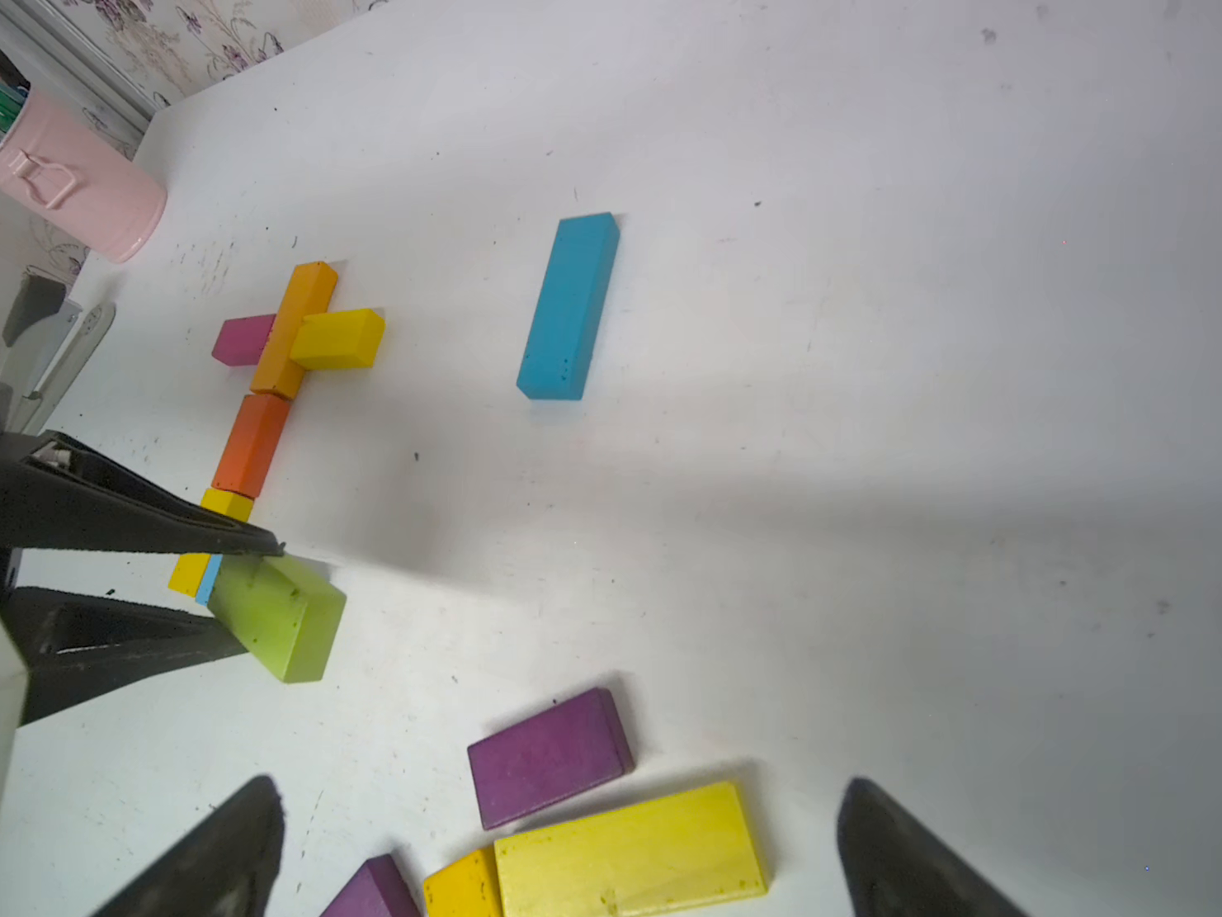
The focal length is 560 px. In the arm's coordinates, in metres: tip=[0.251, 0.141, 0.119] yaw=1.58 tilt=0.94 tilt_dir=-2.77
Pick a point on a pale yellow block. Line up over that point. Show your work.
Pale yellow block: pixel (667, 854)
Where the gripper would land: (693, 775)
Error right in the image ≈ -0.007 m
Error up in the image ≈ -0.021 m
Image right, in the arm's axes = (cos(yaw), sin(yaw)) = (cos(1.58), sin(1.58)) = (-0.009, 1.000)
Image up, in the arm's axes = (-sin(yaw), cos(yaw)) = (-1.000, -0.009)
Move = error right × image right + error up × image up = -0.007 × (-0.009, 1.000) + (-0.021) × (-1.000, -0.009) = (0.021, -0.007) m
Goal = tip + move = (0.251, 0.141) + (0.021, -0.007) = (0.272, 0.134) m
Length of the move = √(0.021² + (-0.007)²) = 0.022 m
Lined up to begin with (within 0.02 m)? 0.022 ≥ 0.02, so no
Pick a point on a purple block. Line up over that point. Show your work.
Purple block: pixel (556, 754)
Where the gripper would land: (693, 775)
Error right in the image ≈ -0.045 m
Error up in the image ≈ 0.005 m
Image right, in the arm's axes = (cos(yaw), sin(yaw)) = (cos(1.58), sin(1.58)) = (-0.009, 1.000)
Image up, in the arm's axes = (-sin(yaw), cos(yaw)) = (-1.000, -0.009)
Move = error right × image right + error up × image up = -0.045 × (-0.009, 1.000) + 0.005 × (-1.000, -0.009) = (-0.005, -0.045) m
Goal = tip + move = (0.251, 0.141) + (-0.005, -0.045) = (0.246, 0.096) m
Length of the move = √((-0.005)² + (-0.045)²) = 0.045 m
Lined up to begin with (within 0.02 m)? 0.045 ≥ 0.02, so no
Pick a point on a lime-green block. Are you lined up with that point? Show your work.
Lime-green block: pixel (276, 603)
Where the gripper would land: (693, 775)
Error right in the image ≈ -0.125 m
Error up in the image ≈ 0.050 m
Image right, in the arm's axes = (cos(yaw), sin(yaw)) = (cos(1.58), sin(1.58)) = (-0.009, 1.000)
Image up, in the arm's axes = (-sin(yaw), cos(yaw)) = (-1.000, -0.009)
Move = error right × image right + error up × image up = -0.125 × (-0.009, 1.000) + 0.050 × (-1.000, -0.009) = (-0.049, -0.125) m
Goal = tip + move = (0.251, 0.141) + (-0.049, -0.125) = (0.202, 0.016) m
Length of the move = √((-0.049)² + (-0.125)²) = 0.134 m
Lined up (within 0.02 m)? 0.134 ≥ 0.02, so no
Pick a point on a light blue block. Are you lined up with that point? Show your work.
Light blue block: pixel (556, 359)
Where the gripper would land: (693, 775)
Error right in the image ≈ -0.044 m
Error up in the image ≈ 0.159 m
Image right, in the arm's axes = (cos(yaw), sin(yaw)) = (cos(1.58), sin(1.58)) = (-0.009, 1.000)
Image up, in the arm's axes = (-sin(yaw), cos(yaw)) = (-1.000, -0.009)
Move = error right × image right + error up × image up = -0.044 × (-0.009, 1.000) + 0.159 × (-1.000, -0.009) = (-0.159, -0.045) m
Goal = tip + move = (0.251, 0.141) + (-0.159, -0.045) = (0.092, 0.096) m
Length of the move = √((-0.159)² + (-0.045)²) = 0.165 m
Lined up (within 0.02 m)? 0.165 ≥ 0.02, so no
